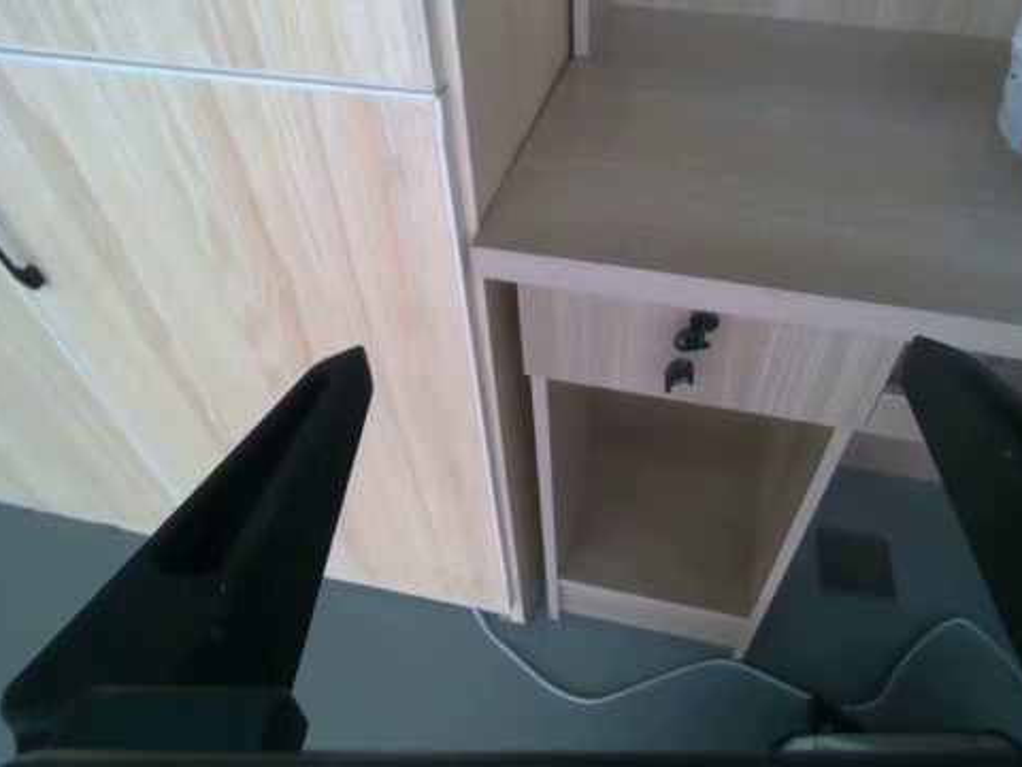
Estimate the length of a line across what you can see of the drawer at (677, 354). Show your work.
Actual size ≈ 29.2 cm
Edge pixels: (522, 332), (885, 385)
Size in pixels = √((885 − 522)² + (385 − 332)²) = 367 px
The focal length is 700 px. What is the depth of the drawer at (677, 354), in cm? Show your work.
Depth = focal length × actual size / size in pixels = 700 × 29.2 / 367 = 55.7 cm
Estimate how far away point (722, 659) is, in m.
1.040
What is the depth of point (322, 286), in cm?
57.5
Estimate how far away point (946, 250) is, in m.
0.511
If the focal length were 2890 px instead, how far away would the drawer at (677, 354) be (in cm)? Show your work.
Depth = focal length × actual size / size in pixels = 2890 × 29.2 / 367 = 229.9 cm
